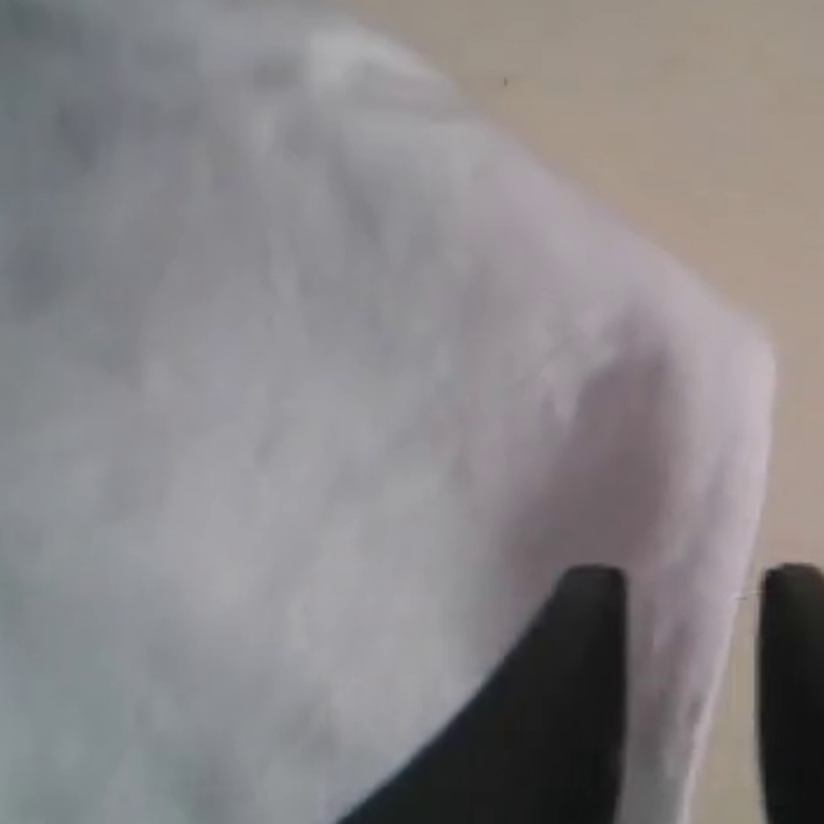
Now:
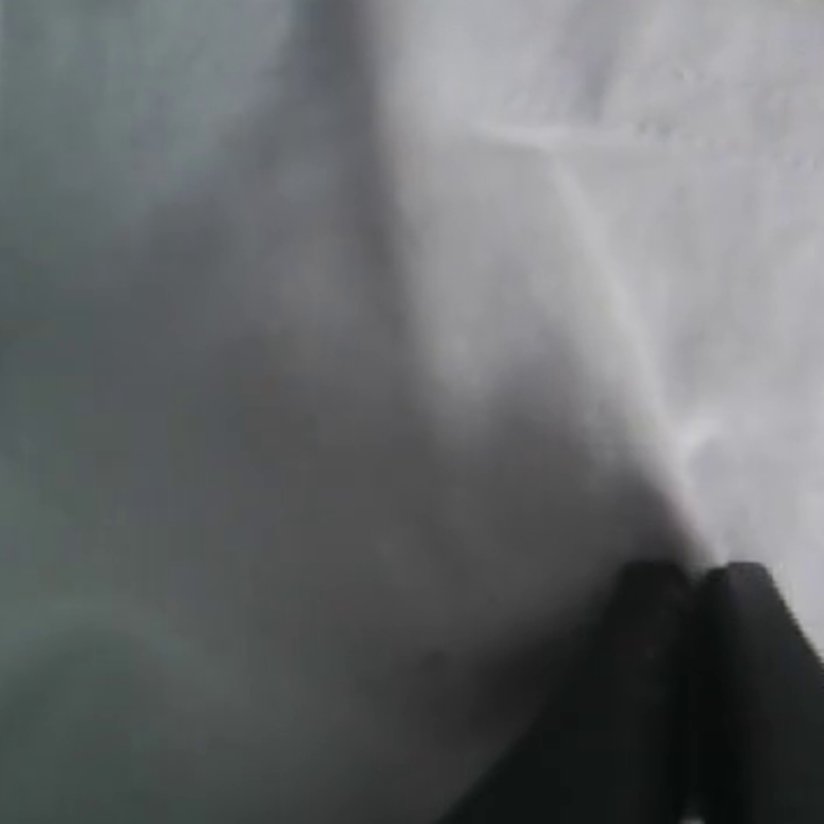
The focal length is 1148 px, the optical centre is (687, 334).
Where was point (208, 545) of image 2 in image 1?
out of view
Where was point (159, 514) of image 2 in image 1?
out of view
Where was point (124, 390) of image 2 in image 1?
out of view
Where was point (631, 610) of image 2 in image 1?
on the gripper
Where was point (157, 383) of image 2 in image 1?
out of view
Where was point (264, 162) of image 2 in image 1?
out of view
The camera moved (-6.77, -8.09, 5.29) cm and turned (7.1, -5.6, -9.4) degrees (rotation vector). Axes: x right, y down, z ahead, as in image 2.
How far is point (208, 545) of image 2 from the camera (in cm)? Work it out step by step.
In image 1: out of view, so can't triangulate
Estimated depth ≈ 10.8 cm
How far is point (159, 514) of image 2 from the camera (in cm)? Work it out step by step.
In image 1: out of view, so can't triangulate
Estimated depth ≈ 10.8 cm
